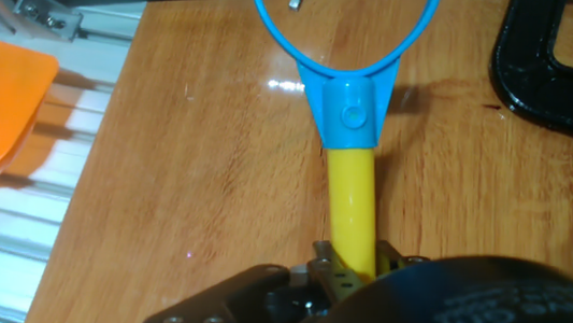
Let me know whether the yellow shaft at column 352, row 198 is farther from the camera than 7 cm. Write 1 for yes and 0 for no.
1

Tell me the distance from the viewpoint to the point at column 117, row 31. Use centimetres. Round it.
Approx. 40 cm

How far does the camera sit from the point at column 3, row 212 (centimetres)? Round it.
Approx. 35 cm

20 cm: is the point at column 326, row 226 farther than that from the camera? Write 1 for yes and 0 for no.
1

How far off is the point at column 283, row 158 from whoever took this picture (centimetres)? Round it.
Approx. 36 cm

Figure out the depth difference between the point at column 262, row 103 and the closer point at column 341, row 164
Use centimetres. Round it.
Approx. 22 cm

